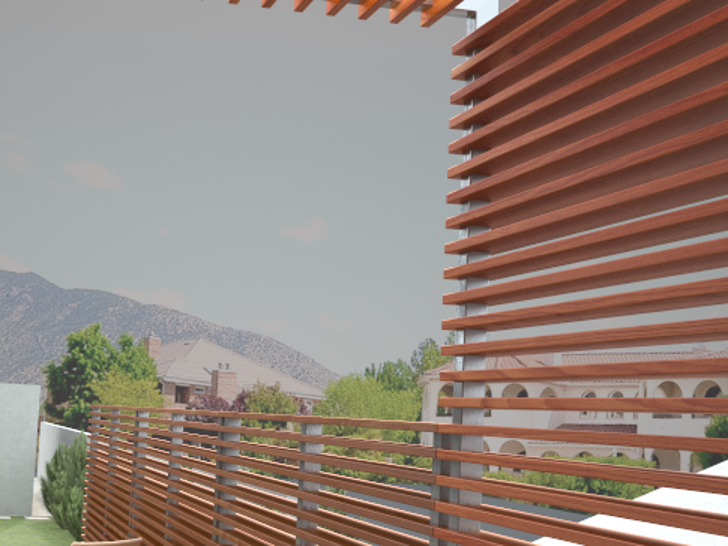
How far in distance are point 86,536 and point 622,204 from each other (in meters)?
12.1

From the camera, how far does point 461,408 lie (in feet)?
14.3

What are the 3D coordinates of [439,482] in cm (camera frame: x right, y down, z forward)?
(24, 69, 439)

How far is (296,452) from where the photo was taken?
20.4ft

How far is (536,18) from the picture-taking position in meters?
3.93

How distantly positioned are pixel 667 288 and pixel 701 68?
0.50 m

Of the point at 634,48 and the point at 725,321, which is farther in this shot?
the point at 634,48

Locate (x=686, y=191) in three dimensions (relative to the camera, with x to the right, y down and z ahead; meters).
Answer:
(0.75, -0.19, 3.17)

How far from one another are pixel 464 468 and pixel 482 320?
52cm

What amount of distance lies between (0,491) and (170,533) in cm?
1964

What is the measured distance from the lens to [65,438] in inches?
1285

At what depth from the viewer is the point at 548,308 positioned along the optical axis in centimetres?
371

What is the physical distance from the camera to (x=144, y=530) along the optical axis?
10.3 metres

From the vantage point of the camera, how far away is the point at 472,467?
171 inches

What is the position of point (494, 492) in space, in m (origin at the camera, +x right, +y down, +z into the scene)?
(0.38, 0.65, 3.96)

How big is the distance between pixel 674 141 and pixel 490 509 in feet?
4.88

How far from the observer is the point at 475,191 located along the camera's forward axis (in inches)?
169

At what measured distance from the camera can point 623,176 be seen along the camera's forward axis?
136 inches

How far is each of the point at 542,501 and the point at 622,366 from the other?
1.81 feet
